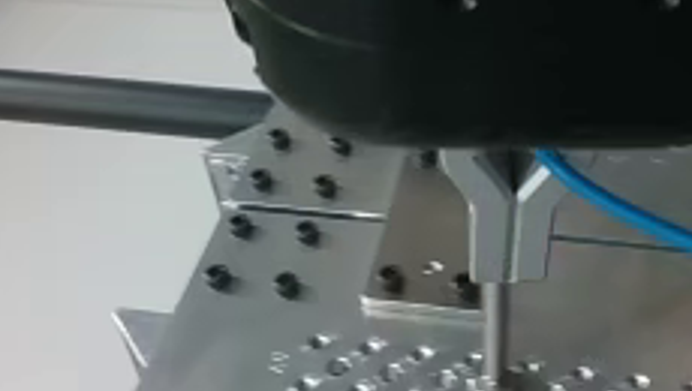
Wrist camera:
Is pixel 16,160 nearer to the point the photo was taken from than the thin post at 497,341?
no
Distance of pixel 40,40 from the lens? I need it in centimeters.
182.7cm
camera to pixel 40,157 distance pls
I need it in centimeters.
158.3cm
Is it pixel 552,371 or pixel 55,82 that's closer to the camera?
pixel 552,371
Guess how far pixel 46,154 is from the lens. I need it in centimeters.
158.5cm
